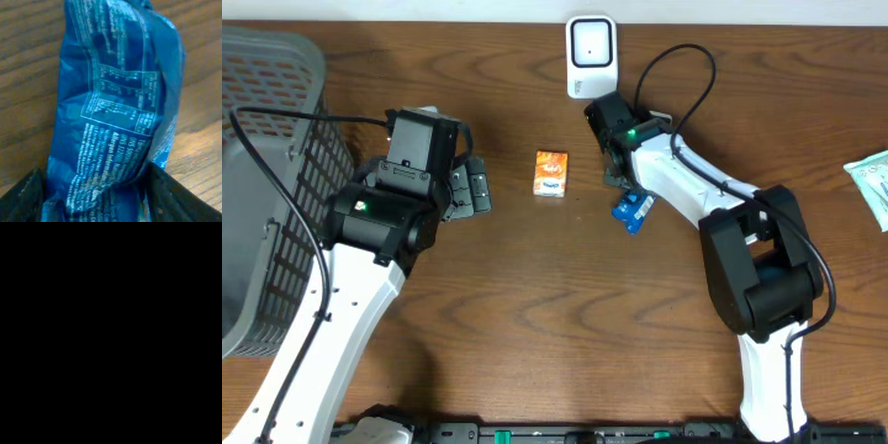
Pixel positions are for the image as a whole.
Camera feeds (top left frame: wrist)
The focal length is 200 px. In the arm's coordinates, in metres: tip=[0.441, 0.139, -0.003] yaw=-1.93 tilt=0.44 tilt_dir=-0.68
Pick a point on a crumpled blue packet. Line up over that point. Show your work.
Crumpled blue packet: at (115, 111)
Going straight down, the gripper lands at: (87, 183)
Offset right in the picture ≈ 0.007 m
Offset up in the picture ≈ 0.035 m
Picture right, in the arm's axes = (cos(yaw), sin(yaw)) = (cos(-1.93), sin(-1.93)) = (-0.352, -0.936)
Picture up, in the arm's axes = (-sin(yaw), cos(yaw)) = (0.936, -0.352)
Move = offset right × picture right + offset up × picture up = 0.007 × (-0.352, -0.936) + 0.035 × (0.936, -0.352) = (0.030, -0.019) m
New position = tip + move = (0.441, 0.139) + (0.030, -0.019) = (0.471, 0.120) m
Distance to move = √(0.030² + (-0.019)²) = 0.036 m
Lined up before the move (within 0.02 m)? 0.036 ≥ 0.02, so no
